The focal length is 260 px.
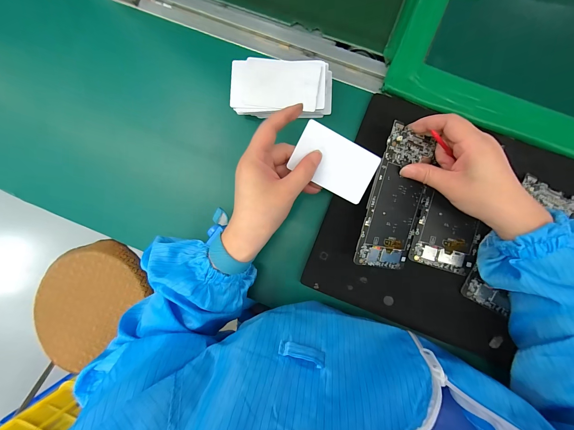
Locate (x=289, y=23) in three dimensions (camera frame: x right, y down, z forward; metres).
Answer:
(0.003, -0.248, 0.333)

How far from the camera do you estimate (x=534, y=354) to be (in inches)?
9.62

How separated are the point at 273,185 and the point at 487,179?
0.196 metres

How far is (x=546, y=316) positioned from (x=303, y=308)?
0.733 feet

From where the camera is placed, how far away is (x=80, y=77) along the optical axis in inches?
15.94

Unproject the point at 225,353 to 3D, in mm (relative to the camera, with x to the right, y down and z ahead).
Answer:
(-53, 119, 219)

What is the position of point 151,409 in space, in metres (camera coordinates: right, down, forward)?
(-0.089, 0.127, 0.168)

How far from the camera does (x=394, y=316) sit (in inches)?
12.12

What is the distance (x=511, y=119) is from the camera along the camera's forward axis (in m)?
0.297

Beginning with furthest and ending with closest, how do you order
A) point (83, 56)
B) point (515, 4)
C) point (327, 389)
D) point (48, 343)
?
1. point (48, 343)
2. point (83, 56)
3. point (515, 4)
4. point (327, 389)

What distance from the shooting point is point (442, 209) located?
0.302 metres

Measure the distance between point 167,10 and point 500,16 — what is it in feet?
1.364

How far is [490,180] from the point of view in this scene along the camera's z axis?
0.770 feet

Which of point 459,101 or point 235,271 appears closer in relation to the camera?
point 235,271

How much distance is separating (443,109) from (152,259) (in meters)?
0.366

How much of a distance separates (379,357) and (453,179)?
18.2cm

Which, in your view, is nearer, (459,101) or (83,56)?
(459,101)

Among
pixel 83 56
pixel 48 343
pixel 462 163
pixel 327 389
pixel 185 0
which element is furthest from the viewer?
pixel 48 343

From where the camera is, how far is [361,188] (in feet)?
0.897

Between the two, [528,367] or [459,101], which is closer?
[528,367]

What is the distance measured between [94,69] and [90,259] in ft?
1.399

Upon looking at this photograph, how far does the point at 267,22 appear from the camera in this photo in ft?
1.105

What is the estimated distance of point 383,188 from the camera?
0.910 ft
